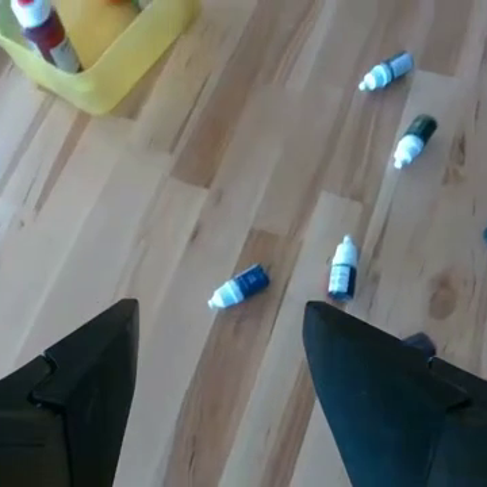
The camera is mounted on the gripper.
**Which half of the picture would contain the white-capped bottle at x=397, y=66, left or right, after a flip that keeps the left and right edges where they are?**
right

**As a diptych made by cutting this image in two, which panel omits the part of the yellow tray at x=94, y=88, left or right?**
right

